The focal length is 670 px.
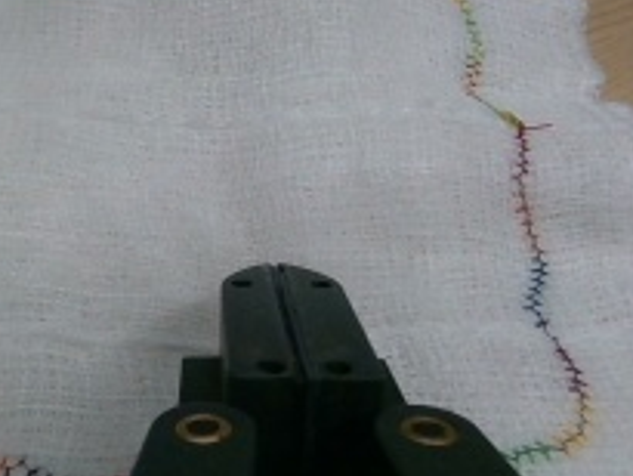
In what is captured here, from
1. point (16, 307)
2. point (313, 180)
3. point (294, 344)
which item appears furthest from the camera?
point (313, 180)

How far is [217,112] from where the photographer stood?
0.132 m

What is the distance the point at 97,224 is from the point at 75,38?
0.048 metres

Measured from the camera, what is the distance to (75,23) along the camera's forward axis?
14.0cm

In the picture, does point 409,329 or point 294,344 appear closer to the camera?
point 294,344

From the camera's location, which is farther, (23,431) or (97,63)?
(97,63)

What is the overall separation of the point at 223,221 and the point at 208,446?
60 mm

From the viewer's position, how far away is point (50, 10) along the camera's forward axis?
0.142 metres

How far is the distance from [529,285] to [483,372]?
0.074ft

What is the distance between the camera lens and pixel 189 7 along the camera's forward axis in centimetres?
14.7

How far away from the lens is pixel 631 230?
139 millimetres

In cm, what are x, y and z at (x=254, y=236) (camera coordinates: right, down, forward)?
(-1.1, 0.0, 11.9)

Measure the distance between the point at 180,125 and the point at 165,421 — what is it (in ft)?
0.247

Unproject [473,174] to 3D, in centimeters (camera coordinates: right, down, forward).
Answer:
(2.9, -1.2, 13.4)

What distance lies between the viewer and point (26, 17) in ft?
0.457

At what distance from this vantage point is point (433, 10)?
0.157 meters

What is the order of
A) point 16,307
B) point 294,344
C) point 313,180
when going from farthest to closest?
point 313,180, point 16,307, point 294,344

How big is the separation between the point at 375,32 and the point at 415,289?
0.200 feet

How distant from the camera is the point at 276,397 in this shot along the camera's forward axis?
73mm

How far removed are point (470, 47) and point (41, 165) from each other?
95 mm

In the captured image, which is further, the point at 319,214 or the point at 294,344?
the point at 319,214

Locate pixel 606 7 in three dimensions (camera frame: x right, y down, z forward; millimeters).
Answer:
(75, -60, 195)

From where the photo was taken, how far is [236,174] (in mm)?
125
